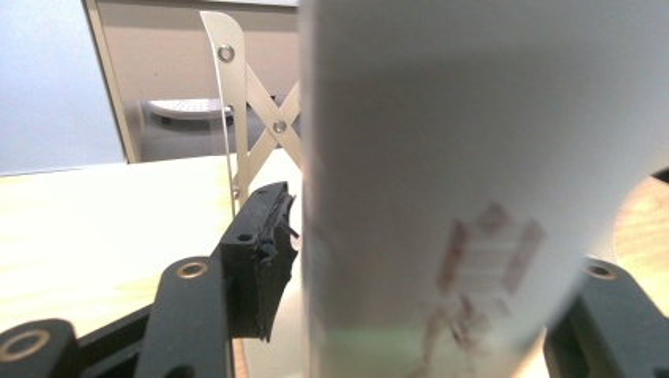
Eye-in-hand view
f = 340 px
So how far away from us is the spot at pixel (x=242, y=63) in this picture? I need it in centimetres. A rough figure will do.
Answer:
21
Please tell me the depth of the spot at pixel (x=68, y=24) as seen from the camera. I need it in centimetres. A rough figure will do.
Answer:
106
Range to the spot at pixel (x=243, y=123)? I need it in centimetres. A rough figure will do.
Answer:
23
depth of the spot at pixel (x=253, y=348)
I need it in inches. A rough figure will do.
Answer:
8
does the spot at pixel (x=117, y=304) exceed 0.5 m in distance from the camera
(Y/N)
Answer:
N.
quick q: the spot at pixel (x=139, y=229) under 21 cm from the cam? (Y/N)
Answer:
N.
